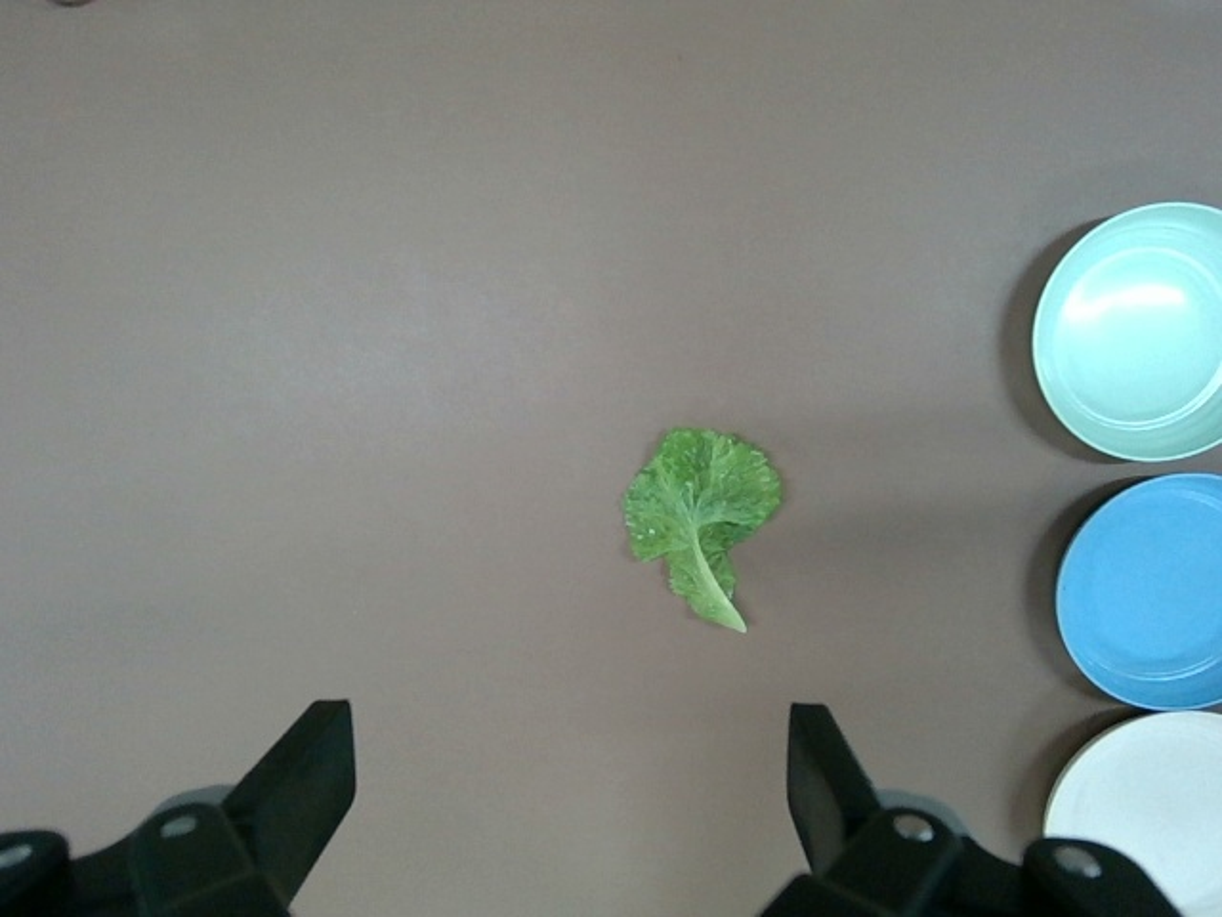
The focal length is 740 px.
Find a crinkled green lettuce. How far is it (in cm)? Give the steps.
Location: (707, 491)
Opposite edges: (676, 593), (720, 431)
Apparent size = sqrt((720 - 676)^2 + (593 - 431)^2) = 168 px
Actual size: about 14.2 cm
Depth = focal length * actual size / apparent size = 740 * 14.2 / 168 = 62.5 cm
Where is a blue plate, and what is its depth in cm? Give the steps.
Location: (1138, 583)
Opposite edges: (1138, 484), (1138, 705)
Apparent size = 705 - 484 = 221 px
Actual size: about 18.7 cm
Depth = focal length * actual size / apparent size = 740 * 18.7 / 221 = 62.6 cm
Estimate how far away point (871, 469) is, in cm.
61.7
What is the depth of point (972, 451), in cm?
61.3
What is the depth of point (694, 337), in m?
0.609
